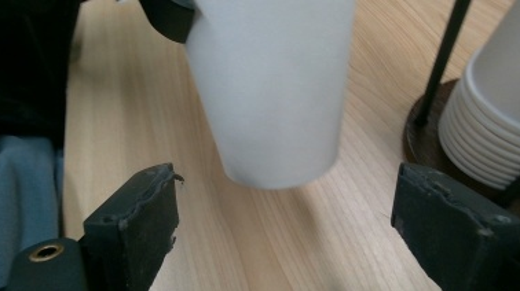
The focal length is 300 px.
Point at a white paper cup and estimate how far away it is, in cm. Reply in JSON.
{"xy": [268, 44], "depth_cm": 9.2}
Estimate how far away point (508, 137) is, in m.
0.135
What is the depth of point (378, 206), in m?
0.181
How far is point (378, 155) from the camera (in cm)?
20.0
